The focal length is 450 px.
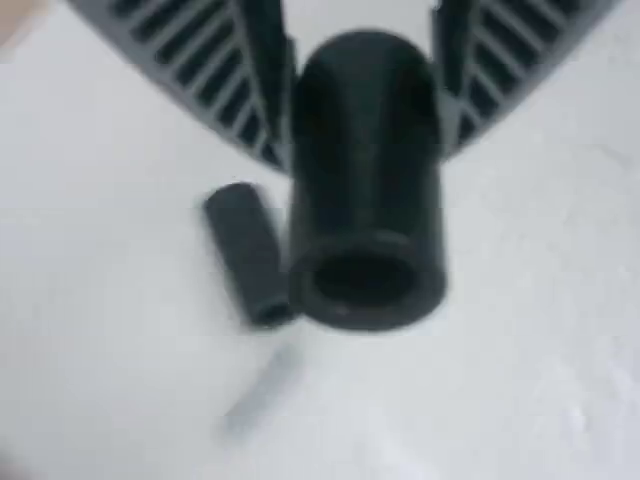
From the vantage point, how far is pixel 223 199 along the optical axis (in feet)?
0.698

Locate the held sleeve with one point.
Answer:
(365, 240)

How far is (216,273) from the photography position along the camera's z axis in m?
0.231

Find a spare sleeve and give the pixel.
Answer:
(247, 250)
